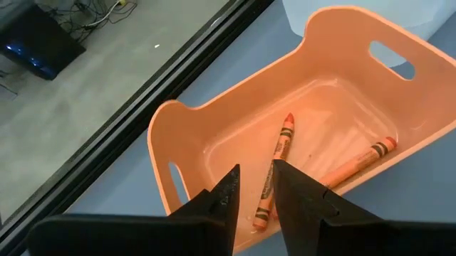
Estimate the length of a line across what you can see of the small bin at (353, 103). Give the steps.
True span ≈ 15.6 cm
Opposite edges: (163, 200), (429, 44)
Span in pixels = √((429 − 163)² + (200 − 44)²) = 308 px
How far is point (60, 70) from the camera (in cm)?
213.2
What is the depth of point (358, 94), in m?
0.172
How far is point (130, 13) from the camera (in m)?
2.203
